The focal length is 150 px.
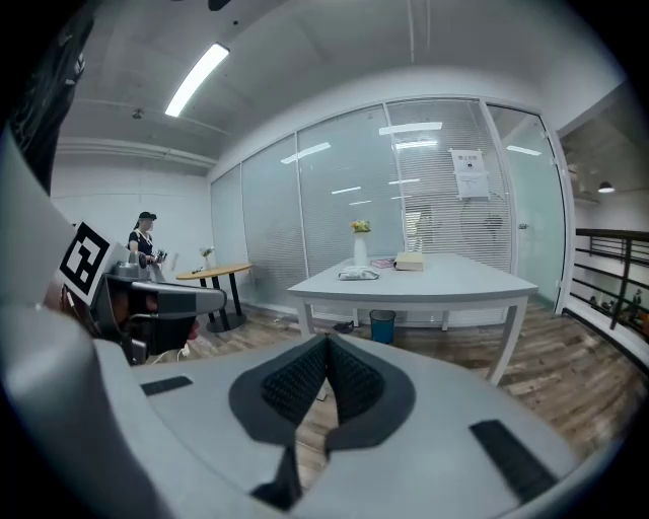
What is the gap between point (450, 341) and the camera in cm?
107.8

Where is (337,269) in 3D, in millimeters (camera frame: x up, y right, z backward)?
(-66, 65, -1053)

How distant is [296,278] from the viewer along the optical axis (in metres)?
1.95

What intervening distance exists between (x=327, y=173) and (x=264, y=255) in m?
1.41

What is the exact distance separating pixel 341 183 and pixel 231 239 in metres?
2.12

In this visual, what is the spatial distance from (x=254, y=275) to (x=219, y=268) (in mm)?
571

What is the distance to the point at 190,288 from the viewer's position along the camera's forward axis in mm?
129

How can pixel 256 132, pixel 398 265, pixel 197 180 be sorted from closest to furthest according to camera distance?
pixel 398 265 < pixel 256 132 < pixel 197 180

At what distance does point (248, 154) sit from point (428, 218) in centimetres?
266.9

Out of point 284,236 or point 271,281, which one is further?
point 271,281

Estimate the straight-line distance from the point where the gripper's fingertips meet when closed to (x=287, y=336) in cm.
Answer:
168.9

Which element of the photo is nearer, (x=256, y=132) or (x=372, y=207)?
(x=372, y=207)

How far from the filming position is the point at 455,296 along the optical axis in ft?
1.35

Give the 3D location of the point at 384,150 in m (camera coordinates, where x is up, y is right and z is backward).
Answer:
(1.089, 0.568, -1.286)

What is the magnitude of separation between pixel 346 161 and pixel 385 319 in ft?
5.31

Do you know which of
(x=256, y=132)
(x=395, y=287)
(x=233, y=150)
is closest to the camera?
(x=395, y=287)

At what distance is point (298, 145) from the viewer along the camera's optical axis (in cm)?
166.6

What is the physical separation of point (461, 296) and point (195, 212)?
3.89m

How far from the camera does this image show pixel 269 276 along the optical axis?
216.3cm

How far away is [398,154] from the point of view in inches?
48.88

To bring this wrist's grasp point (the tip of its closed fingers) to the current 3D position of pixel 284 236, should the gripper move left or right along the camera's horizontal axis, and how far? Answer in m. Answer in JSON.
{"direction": "left", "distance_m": 0.555}

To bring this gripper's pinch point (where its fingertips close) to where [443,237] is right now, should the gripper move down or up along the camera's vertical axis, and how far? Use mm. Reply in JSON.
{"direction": "up", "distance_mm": 254}

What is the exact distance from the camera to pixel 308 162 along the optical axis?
5.396 feet

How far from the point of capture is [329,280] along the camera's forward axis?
2.574ft

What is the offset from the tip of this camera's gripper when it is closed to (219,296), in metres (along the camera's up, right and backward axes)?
(0.010, -0.120, -0.049)

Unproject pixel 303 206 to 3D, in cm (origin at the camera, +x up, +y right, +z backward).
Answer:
(63.6, -28.5, -175.3)

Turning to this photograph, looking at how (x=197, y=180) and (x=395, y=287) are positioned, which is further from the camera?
(x=197, y=180)
